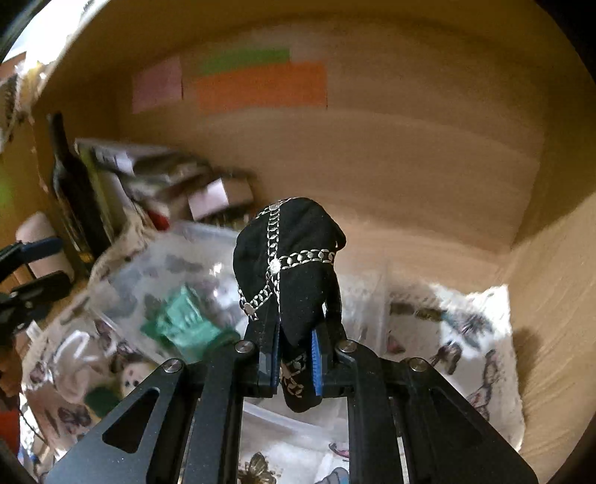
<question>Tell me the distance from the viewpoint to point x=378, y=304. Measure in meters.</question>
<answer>0.247</answer>
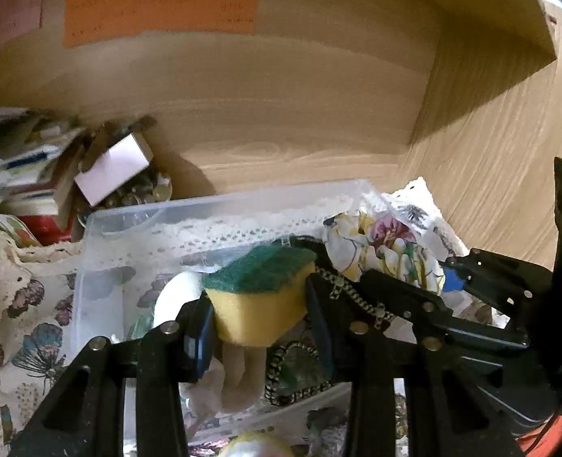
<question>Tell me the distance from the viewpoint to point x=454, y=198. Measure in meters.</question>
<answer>0.349</answer>
